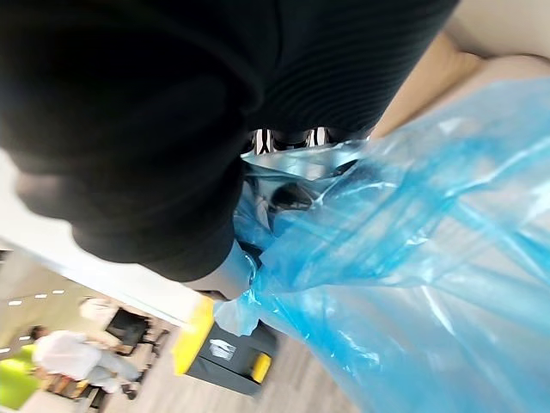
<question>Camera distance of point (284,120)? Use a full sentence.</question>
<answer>From the lens, point (284,120) is about 6.8 cm away.</answer>
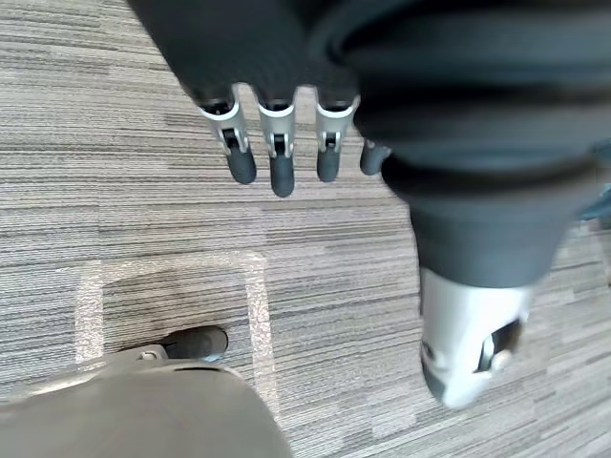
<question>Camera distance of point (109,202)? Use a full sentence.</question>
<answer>From the lens, point (109,202) is about 52.6 cm away.</answer>
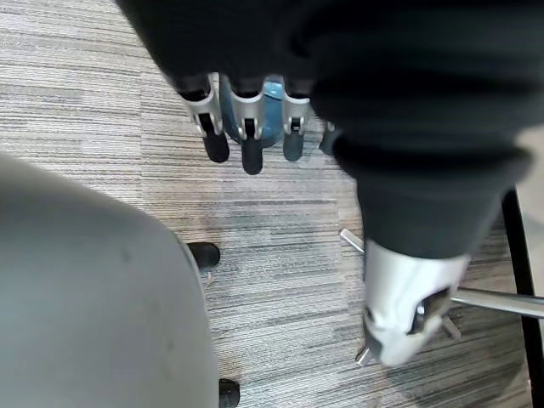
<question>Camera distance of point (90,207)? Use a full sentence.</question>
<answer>From the lens, point (90,207) is about 11.4 cm away.</answer>
